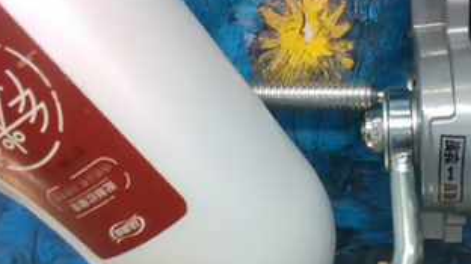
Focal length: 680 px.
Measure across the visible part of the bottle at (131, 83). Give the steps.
Real size ≈ 9.0 cm
Endpoints: (29, 208), (189, 14)
Apparent size = √((189 - 29)² + (208 - 14)²) = 251 px
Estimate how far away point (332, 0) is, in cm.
30.7
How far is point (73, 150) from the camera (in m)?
0.224
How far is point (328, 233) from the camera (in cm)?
28.4
